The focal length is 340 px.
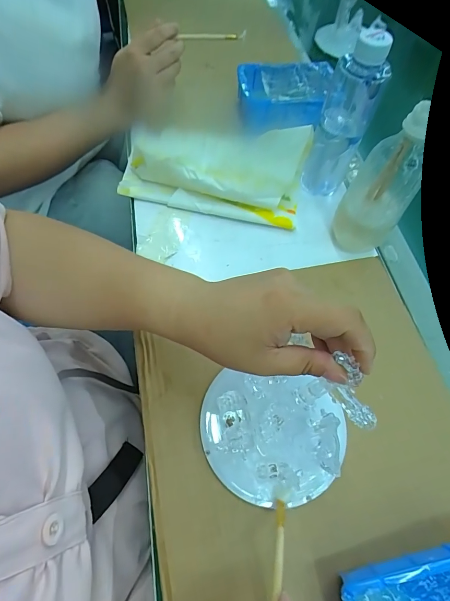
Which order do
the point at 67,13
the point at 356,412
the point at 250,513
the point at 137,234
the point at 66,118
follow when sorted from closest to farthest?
the point at 356,412
the point at 250,513
the point at 137,234
the point at 66,118
the point at 67,13

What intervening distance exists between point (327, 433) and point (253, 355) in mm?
135

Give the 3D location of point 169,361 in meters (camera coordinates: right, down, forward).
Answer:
(-0.055, 0.061, 0.336)

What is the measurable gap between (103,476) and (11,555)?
5.53 inches

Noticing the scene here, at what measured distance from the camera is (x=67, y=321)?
282 millimetres

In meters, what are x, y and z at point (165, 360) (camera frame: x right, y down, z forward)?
(-0.059, 0.060, 0.336)

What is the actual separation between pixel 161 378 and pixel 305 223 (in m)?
0.260

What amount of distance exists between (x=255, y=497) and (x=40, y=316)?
0.232m

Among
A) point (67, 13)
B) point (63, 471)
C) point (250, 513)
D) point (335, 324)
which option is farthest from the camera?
point (67, 13)

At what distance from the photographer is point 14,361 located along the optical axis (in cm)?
21.8

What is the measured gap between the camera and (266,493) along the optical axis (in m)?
0.280

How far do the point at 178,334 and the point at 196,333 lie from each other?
1.8 cm

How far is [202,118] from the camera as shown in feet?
2.256

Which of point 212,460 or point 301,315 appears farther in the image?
point 212,460

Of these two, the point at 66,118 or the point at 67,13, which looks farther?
the point at 67,13

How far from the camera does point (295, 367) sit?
22.0 cm

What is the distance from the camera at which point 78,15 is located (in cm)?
52.2

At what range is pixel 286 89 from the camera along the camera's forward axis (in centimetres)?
50.0

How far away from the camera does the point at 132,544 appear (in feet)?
1.018

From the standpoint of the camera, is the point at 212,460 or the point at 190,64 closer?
the point at 212,460

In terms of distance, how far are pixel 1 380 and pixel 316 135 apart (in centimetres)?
40.7

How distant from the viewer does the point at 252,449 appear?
0.291 m

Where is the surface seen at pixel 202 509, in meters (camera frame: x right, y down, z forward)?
(-0.019, 0.173, 0.280)
